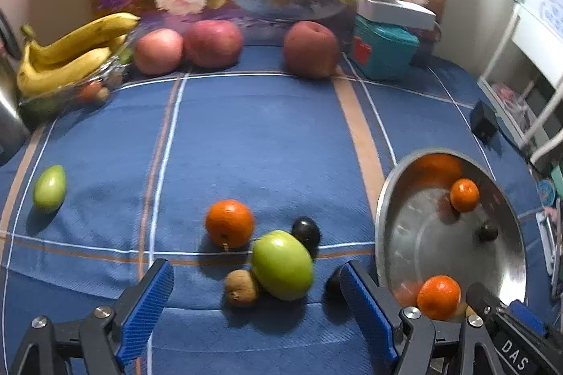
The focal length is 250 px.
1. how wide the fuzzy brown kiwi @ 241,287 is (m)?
0.024 metres.
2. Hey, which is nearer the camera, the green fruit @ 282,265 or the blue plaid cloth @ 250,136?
The green fruit.
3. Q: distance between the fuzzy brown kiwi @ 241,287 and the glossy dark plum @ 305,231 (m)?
0.063 metres.
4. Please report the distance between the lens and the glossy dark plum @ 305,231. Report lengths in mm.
179 millimetres.
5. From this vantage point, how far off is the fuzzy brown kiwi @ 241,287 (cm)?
15.8 centimetres.
